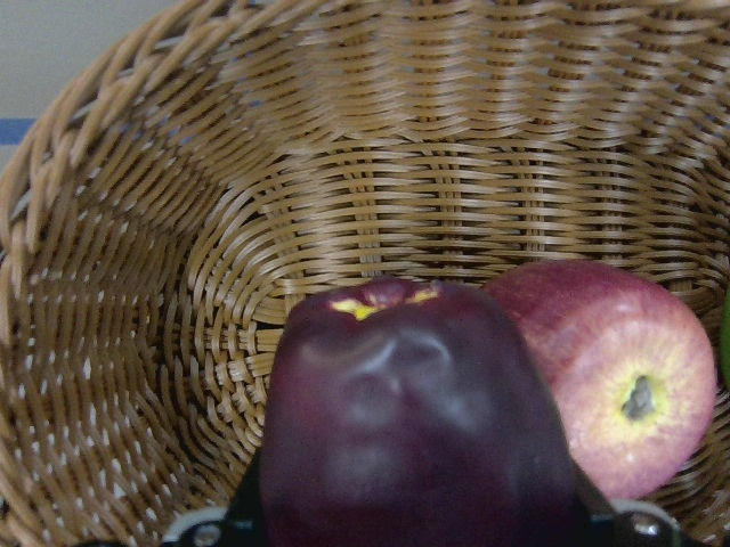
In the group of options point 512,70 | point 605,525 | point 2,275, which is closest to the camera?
point 605,525

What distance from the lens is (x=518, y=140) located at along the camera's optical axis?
0.218 meters

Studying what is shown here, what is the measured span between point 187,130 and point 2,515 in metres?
0.120

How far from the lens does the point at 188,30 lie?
14.5 centimetres

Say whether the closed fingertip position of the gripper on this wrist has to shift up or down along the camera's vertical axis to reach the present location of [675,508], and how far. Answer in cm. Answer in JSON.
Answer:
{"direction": "down", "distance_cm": 4.9}

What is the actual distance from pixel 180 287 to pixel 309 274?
0.050 meters

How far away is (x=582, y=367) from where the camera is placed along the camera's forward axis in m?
0.148

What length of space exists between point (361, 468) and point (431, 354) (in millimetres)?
28

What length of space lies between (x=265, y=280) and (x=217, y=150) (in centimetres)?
5.3

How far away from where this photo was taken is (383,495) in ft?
0.364

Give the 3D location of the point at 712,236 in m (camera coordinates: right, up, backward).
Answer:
(0.151, 0.016, -0.231)

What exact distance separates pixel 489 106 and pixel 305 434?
14.5cm

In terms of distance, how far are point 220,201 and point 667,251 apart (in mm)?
187

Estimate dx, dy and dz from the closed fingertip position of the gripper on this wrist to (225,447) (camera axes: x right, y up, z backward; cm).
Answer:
(-6.8, -1.1, -4.9)

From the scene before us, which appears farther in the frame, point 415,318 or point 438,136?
point 438,136

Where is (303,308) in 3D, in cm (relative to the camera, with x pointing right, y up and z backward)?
(-1.6, -0.9, -13.3)

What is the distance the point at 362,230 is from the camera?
8.24 inches

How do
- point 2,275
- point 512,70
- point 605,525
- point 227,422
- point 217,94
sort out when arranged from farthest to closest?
point 227,422 → point 512,70 → point 217,94 → point 2,275 → point 605,525

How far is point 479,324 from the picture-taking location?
0.121 meters

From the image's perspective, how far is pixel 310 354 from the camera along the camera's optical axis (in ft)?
0.400

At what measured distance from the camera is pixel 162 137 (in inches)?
6.43

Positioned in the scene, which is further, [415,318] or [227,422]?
[227,422]

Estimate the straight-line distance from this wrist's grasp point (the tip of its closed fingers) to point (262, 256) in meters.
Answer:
0.095

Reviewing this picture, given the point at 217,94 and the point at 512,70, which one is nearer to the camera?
the point at 217,94

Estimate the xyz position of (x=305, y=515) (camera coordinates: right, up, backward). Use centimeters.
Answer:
(-1.3, -5.3, -11.5)

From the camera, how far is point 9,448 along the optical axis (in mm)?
143

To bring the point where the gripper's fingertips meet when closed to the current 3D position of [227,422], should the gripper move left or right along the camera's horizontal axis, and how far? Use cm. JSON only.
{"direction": "left", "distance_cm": 6.7}
